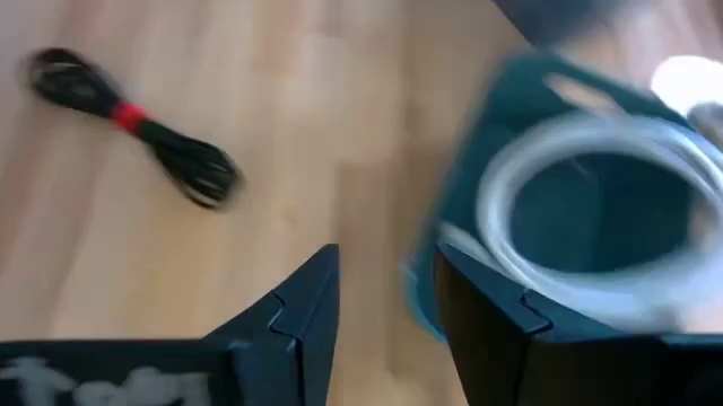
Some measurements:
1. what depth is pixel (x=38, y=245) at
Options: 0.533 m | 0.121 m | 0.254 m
0.254 m
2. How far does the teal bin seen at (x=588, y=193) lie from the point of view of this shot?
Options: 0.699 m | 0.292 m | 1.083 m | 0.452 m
0.292 m
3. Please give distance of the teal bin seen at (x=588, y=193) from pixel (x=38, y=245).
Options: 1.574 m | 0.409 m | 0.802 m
0.409 m
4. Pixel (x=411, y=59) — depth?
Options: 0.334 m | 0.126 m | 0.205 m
0.334 m
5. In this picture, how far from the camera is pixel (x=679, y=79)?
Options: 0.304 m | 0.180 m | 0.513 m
0.304 m
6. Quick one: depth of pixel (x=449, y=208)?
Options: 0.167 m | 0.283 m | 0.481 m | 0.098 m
0.283 m
